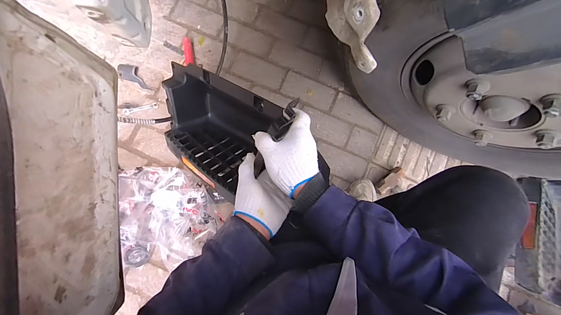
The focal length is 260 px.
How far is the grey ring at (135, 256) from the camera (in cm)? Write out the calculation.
Edges: (124, 256), (150, 256)
Actual size ≈ 8.6 cm
Size in the image = 150 − 124 = 26 px
Depth = focal length × actual size ÷ size in the image = 260 × 8.6 ÷ 26 = 86.0 cm
